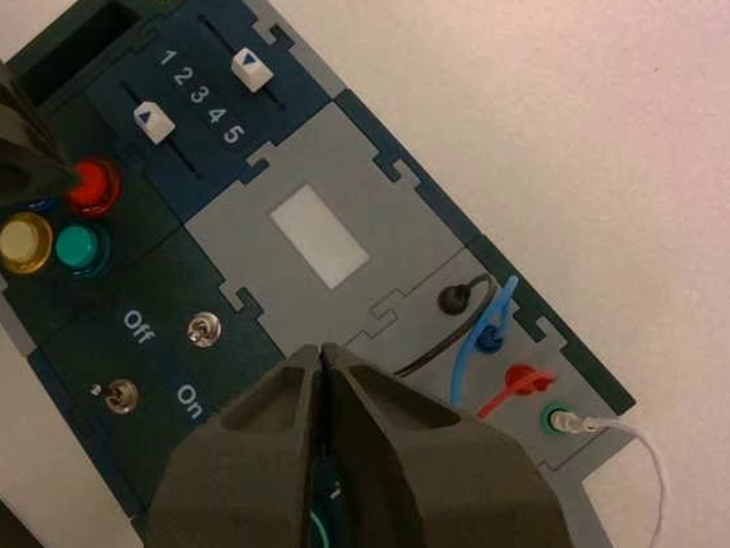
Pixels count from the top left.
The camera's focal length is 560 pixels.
1. Who's farther from the camera here, pixel (353, 417) or the red button at pixel (91, 185)?
The red button at pixel (91, 185), it's more distant.
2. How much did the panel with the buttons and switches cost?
I can't tell what the panel cost from a photo.
3. Given 0.1 metres, is pixel (605, 448) nearer the camera than that?
No
4. If I'm looking through this camera, how far away is pixel (198, 277)? Measure in meters.
It's about 0.277 metres away.
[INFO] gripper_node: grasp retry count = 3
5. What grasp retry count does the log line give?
The log line gives a grasp retry count of 3.
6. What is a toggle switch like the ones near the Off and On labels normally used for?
It is normally used to turn something on or off by flipping its lever.
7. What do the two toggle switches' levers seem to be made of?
They seem to be made of shiny metal.
8. Tell me if pixel (58, 177) is farther away than pixel (387, 181).
No
